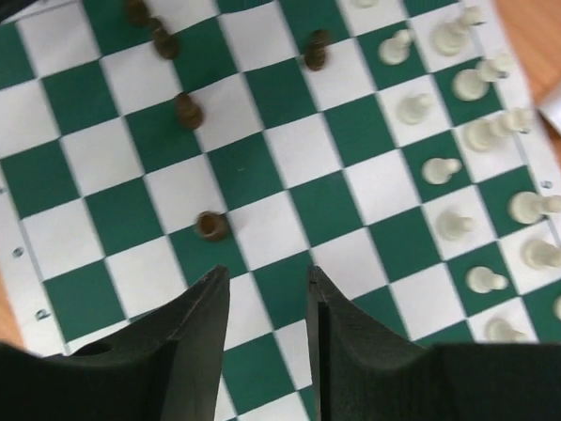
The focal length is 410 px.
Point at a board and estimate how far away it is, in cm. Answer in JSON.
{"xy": [94, 180], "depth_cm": 23.1}
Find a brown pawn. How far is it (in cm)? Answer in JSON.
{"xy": [315, 56], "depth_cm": 23.3}
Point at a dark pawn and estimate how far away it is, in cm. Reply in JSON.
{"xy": [188, 108], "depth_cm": 21.4}
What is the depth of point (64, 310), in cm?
22.6
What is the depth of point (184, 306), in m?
0.102
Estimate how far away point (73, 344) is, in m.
0.226
